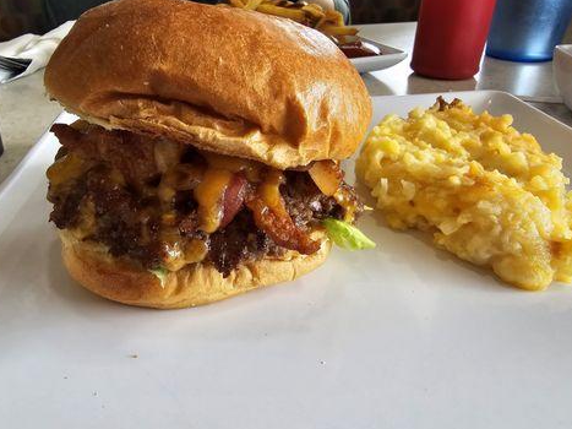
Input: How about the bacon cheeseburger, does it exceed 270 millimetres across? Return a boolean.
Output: False
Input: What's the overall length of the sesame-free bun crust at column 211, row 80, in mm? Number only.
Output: 111
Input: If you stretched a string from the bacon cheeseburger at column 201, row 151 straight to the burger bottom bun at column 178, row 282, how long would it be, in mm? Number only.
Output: 49
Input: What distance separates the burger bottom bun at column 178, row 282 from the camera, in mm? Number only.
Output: 309
